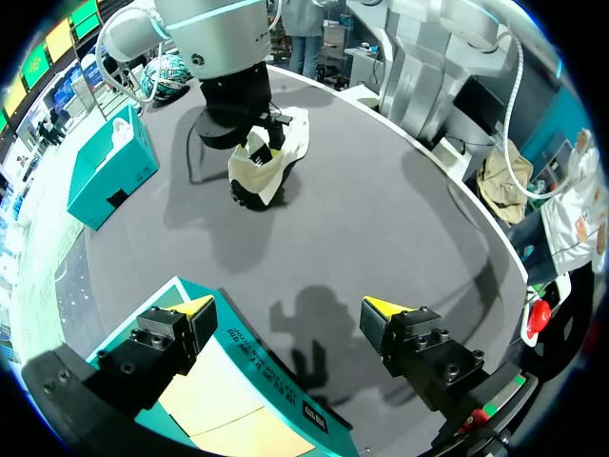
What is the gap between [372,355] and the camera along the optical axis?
0.283 meters

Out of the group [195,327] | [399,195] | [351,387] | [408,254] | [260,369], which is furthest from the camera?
[399,195]

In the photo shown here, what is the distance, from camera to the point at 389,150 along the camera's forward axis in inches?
18.45

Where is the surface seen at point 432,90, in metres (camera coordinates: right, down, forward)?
(0.527, -0.538, 0.518)

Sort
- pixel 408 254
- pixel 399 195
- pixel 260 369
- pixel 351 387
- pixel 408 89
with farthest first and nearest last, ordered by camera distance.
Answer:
pixel 408 89
pixel 399 195
pixel 408 254
pixel 351 387
pixel 260 369

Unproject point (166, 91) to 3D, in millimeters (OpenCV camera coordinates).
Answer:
(-557, -578, 570)

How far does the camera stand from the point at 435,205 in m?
0.401

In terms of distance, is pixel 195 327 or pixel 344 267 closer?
pixel 195 327

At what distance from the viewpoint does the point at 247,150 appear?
359mm

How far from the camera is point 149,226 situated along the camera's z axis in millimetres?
387

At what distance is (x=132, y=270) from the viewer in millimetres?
342

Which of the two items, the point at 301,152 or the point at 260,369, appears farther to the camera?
the point at 301,152

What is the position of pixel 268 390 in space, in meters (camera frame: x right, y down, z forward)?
(-0.034, 0.188, 0.174)

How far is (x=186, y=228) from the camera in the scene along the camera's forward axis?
0.384 m

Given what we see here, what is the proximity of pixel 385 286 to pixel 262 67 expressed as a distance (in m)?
0.390

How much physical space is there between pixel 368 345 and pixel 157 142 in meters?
0.806

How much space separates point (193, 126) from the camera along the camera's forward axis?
20.94 inches

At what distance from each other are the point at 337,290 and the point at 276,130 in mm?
277

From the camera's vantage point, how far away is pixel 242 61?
0.138m

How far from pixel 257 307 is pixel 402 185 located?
40.6 centimetres

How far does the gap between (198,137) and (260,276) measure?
45.1 cm

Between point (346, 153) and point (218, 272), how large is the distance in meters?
0.392

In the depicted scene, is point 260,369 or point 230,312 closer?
point 260,369
